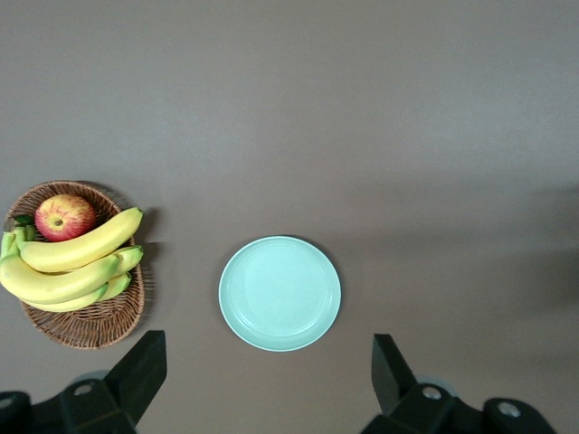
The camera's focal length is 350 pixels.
Distance from the fingertips to the mint-green plate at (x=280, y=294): four hundred thirty millimetres.
